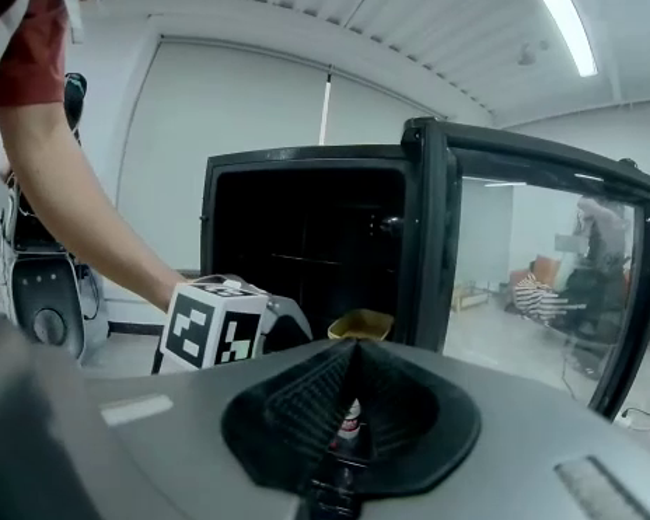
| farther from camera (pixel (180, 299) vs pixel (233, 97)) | Pixel (233, 97). |
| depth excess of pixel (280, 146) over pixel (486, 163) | 180 cm. |
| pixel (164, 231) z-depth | 180 cm. |
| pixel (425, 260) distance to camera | 18 cm. |
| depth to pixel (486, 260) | 20 cm. |
